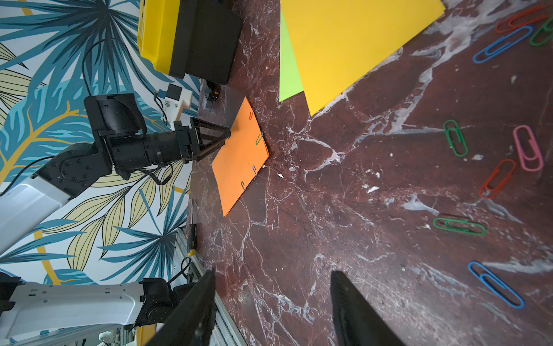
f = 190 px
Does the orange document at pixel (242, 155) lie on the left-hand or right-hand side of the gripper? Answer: To reach the orange document at pixel (242, 155), the hand has to go left.
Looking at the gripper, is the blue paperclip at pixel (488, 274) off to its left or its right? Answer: From the hand's current position, the blue paperclip at pixel (488, 274) is to the right.
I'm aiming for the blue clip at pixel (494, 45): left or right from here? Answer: Compared with the jaws, the blue clip at pixel (494, 45) is off to the right.
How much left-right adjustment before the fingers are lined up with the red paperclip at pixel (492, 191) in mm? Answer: The left/right gap between the gripper fingers and the red paperclip at pixel (492, 191) measures 153 mm right.
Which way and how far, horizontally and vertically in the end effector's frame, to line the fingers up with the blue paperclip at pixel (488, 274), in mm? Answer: To center the blue paperclip at pixel (488, 274) on the tool axis, the gripper moves 149 mm right and 32 mm down.
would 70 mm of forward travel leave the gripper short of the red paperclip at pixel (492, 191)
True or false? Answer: false
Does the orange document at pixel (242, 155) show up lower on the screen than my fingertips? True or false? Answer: False.
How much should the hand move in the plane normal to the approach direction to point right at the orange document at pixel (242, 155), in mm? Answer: Aligning the claw with the orange document at pixel (242, 155) in the gripper frame takes 62 mm left and 66 mm down.
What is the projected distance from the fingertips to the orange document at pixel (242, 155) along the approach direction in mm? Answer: The approach-axis offset between the TCP and the orange document at pixel (242, 155) is 309 mm.
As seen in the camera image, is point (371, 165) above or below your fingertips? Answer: In the camera image, point (371, 165) is above the fingertips.
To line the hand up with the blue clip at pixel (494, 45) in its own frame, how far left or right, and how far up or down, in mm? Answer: The alignment correction needed for the blue clip at pixel (494, 45) in the tool frame is 157 mm right and 100 mm up.
